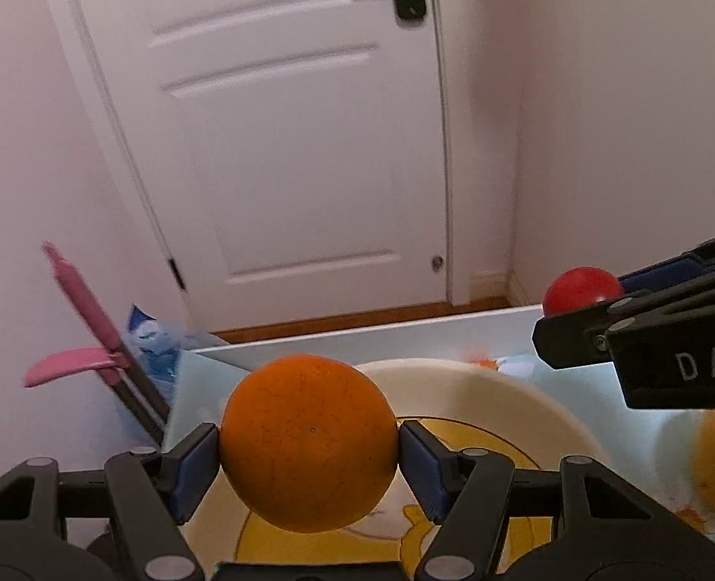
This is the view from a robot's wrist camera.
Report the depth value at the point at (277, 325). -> 142.4 centimeters
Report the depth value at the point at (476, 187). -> 118.8 centimeters
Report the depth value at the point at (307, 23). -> 89.5 centimeters
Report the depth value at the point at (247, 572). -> 5.7 centimeters
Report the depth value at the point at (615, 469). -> 21.5 centimeters
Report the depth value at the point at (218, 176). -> 110.3 centimeters
